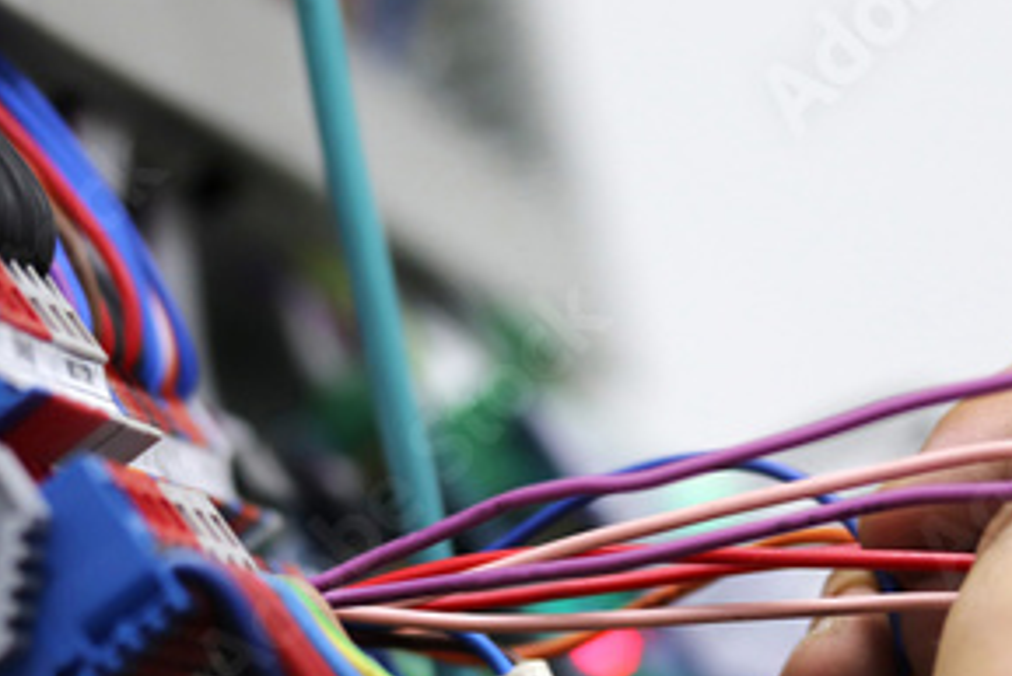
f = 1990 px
### How far away does the red wire at column 709, row 558 sit from the point where this was shot?
23 cm

### i need the depth for the blue wire at column 649, row 464
23 cm

